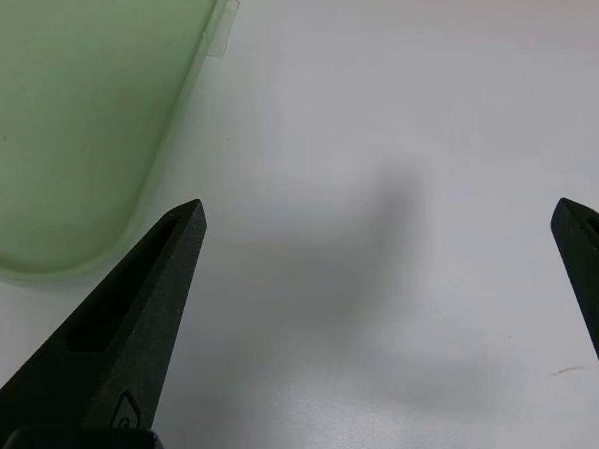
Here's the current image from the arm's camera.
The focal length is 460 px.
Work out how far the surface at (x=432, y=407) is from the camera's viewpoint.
Roughly 18.5 centimeters from the viewpoint.
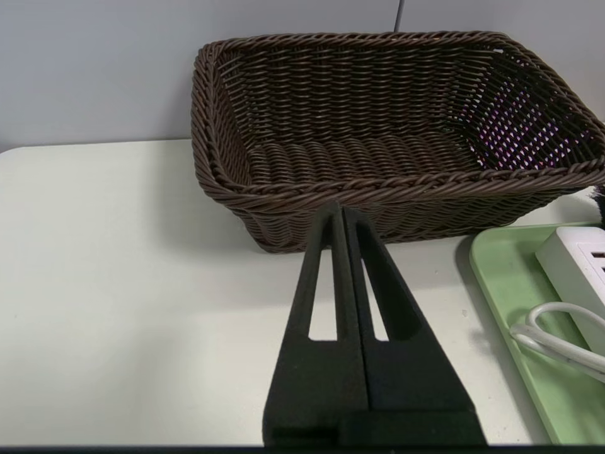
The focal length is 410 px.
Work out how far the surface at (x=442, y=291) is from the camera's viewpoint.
Roughly 31.7 centimeters from the viewpoint.
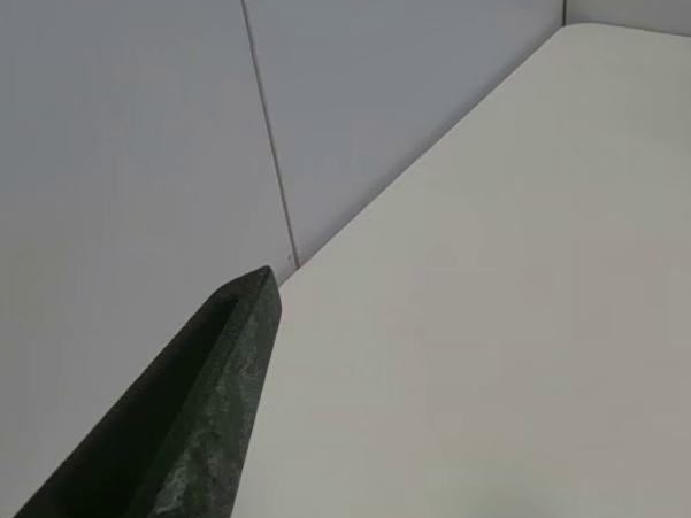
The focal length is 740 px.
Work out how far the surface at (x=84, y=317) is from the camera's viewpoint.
Roughly 27.8 centimeters from the viewpoint.
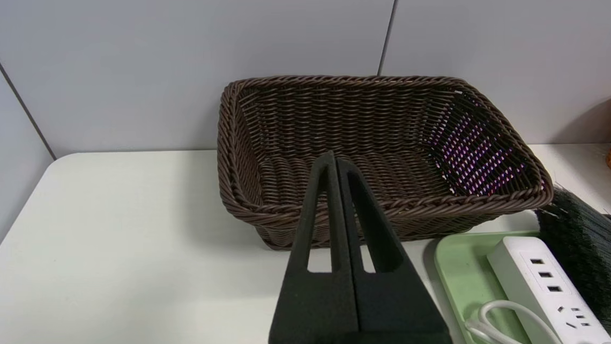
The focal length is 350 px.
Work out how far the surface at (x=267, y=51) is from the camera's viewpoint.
Roughly 37.8 centimeters from the viewpoint.
